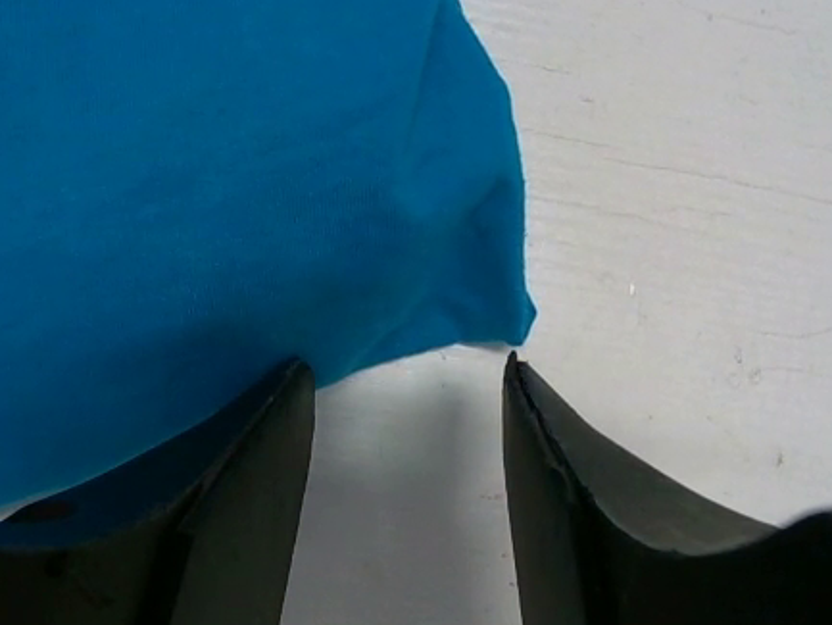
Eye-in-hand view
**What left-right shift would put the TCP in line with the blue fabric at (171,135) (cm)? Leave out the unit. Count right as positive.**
-4

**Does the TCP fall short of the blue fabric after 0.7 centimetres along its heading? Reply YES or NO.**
YES.

